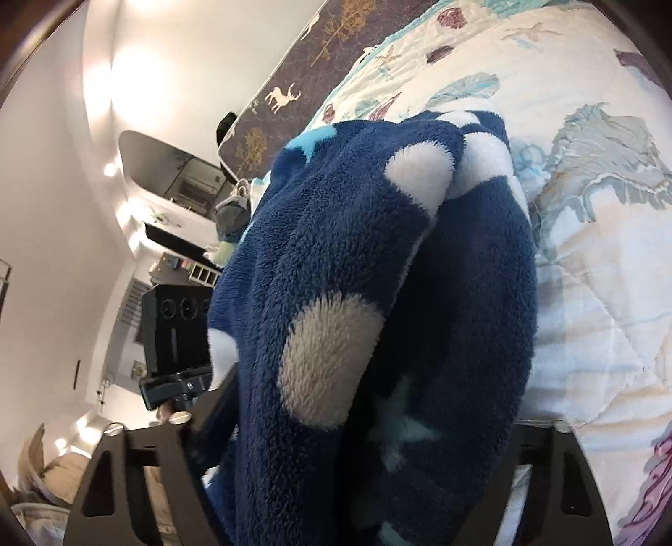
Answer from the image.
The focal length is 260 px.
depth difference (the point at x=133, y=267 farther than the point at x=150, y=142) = 5.3 feet.
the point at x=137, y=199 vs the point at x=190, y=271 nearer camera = The point at x=137, y=199.
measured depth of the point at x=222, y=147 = 4.5 feet.
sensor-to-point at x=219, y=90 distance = 3.6 feet.
